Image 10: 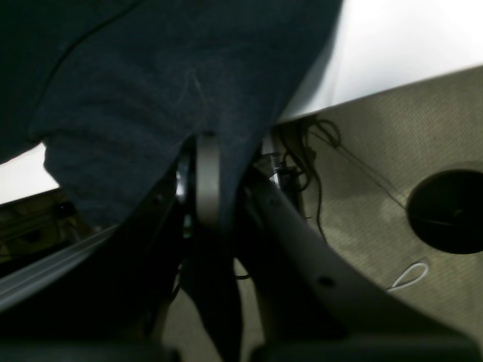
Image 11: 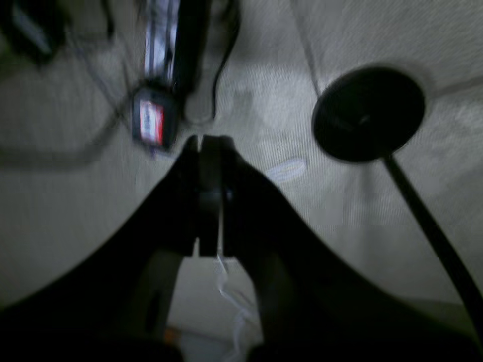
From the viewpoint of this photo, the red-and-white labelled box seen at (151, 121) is 57.9 cm away.
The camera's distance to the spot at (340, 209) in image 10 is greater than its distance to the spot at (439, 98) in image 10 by 13.9 cm.
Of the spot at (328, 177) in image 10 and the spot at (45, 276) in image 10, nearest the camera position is the spot at (45, 276) in image 10.
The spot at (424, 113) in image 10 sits 71.6 cm from the camera.
